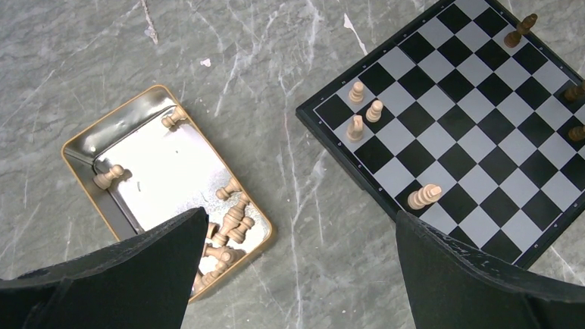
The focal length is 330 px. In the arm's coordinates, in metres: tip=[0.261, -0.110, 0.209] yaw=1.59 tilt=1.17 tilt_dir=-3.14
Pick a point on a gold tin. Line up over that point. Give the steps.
Gold tin: at (80, 143)
Where the gripper would land: (299, 248)
Offset right in the image ~ -0.216 m
Offset up in the image ~ 0.094 m
Image right, in the arm's axes = (cos(yaw), sin(yaw)) = (cos(1.59), sin(1.59)) = (-0.019, 1.000)
Image up, in the arm's axes = (-sin(yaw), cos(yaw)) = (-1.000, -0.019)
Move = offset right * image right + offset up * image up = -0.216 * (-0.019, 1.000) + 0.094 * (-1.000, -0.019) = (-0.090, -0.218) m
Target = tip + move = (0.261, -0.110) + (-0.090, -0.218) = (0.171, -0.328) m
Distance to move = sqrt((-0.090)**2 + (-0.218)**2) = 0.236 m
Already lined up (within 0.02 m)? 0.236 >= 0.02, so no
